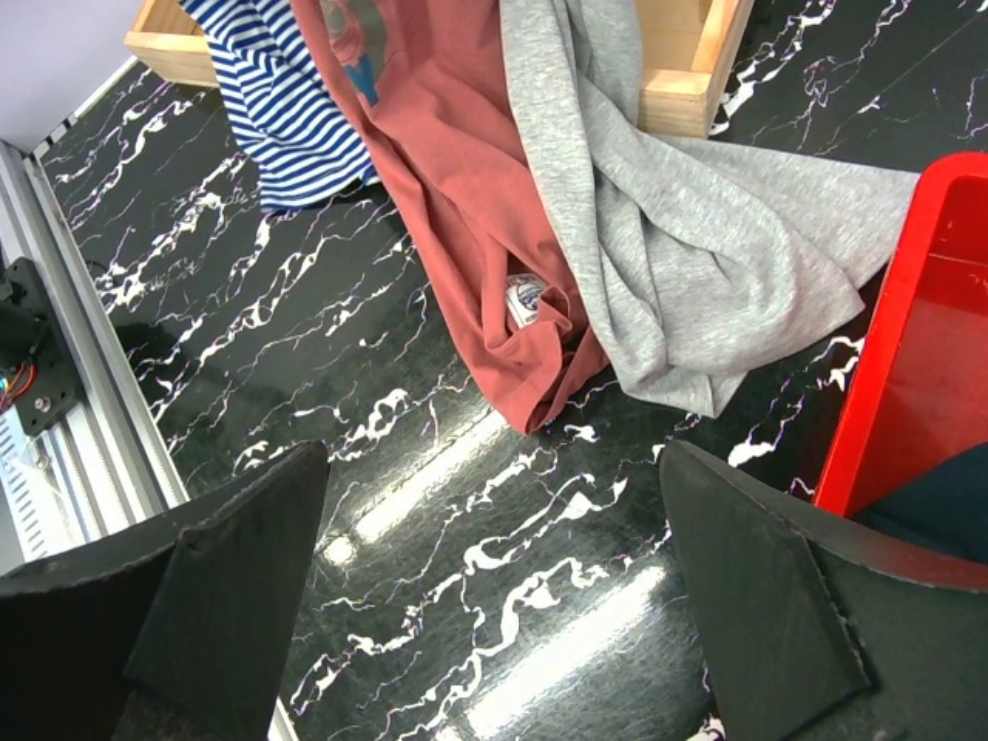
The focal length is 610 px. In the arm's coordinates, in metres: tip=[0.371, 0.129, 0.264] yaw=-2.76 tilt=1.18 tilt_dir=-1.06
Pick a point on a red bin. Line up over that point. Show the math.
Red bin: pixel (917, 400)
Going straight down, the gripper lands at: (617, 517)
Offset right in the picture ≈ 0.175 m
Offset up in the picture ≈ 0.060 m
Picture right, in the arm's axes = (cos(yaw), sin(yaw)) = (cos(-2.76), sin(-2.76)) = (-0.928, -0.372)
Picture up, in the arm's axes = (-sin(yaw), cos(yaw)) = (0.372, -0.928)
Move = offset right × picture right + offset up × picture up = 0.175 × (-0.928, -0.372) + 0.060 × (0.372, -0.928) = (-0.140, -0.121) m
Target = tip + move = (0.371, 0.129) + (-0.140, -0.121) = (0.231, 0.008) m
Length of the move = √((-0.140)² + (-0.121)²) = 0.185 m
Lined up already (within 0.02 m)? 0.185 ≥ 0.02, so no
